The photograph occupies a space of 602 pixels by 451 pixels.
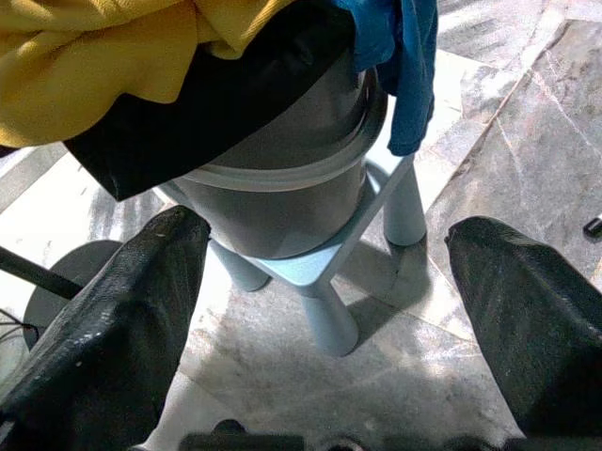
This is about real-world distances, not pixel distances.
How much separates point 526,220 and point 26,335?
3.626 feet

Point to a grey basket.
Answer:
[282, 188]

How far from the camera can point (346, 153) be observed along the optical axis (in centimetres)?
33.7

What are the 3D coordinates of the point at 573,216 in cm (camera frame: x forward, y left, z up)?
(73.1, -52.5, 0.9)

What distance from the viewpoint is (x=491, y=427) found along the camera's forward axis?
1.964 feet

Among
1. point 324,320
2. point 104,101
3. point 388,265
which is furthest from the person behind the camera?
point 388,265

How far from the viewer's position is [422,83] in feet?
0.96

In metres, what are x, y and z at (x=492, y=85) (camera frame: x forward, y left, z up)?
(0.931, -0.470, 0.333)

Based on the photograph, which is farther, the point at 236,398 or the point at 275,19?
the point at 236,398

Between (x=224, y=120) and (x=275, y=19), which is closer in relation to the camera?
(x=275, y=19)

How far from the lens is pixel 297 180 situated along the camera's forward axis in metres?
0.30

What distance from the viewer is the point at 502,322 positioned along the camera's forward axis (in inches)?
3.10

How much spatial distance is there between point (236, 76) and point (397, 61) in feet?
0.39

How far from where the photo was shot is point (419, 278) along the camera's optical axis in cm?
73.5

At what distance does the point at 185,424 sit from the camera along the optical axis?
27.69 inches

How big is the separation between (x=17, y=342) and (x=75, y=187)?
43.7 centimetres

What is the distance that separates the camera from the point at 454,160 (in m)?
0.85

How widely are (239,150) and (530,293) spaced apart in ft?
0.73
